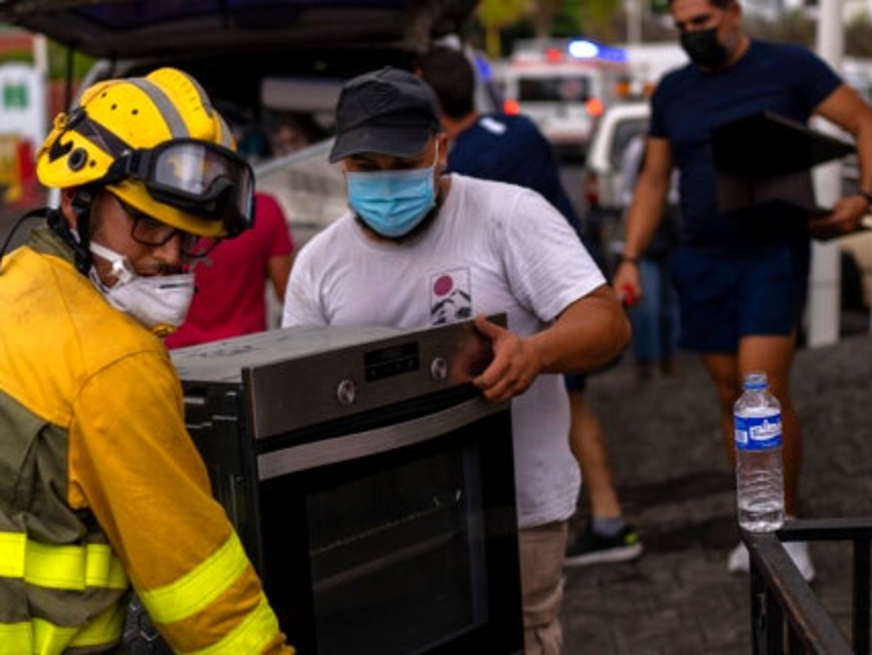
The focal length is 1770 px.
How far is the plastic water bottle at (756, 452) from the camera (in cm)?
372.3
